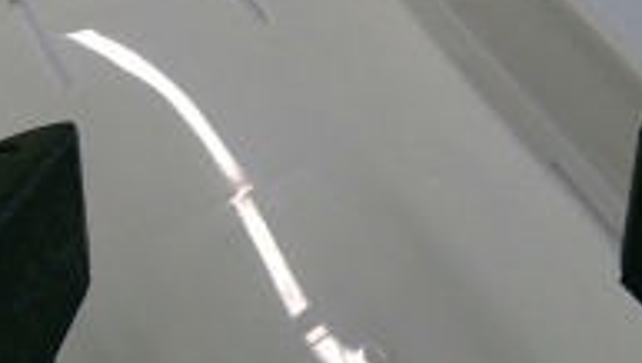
Q: What's the camera's distance to the surface at (563, 341)?
A: Estimated at 199 millimetres.
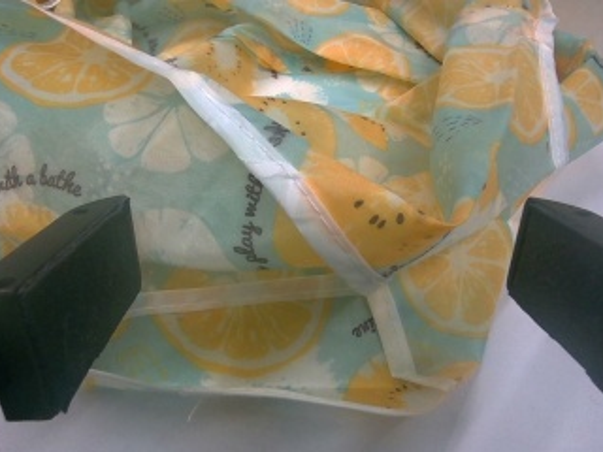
Q: What's the camera's distance to the surface at (238, 155)?
A: Estimated at 91 millimetres.
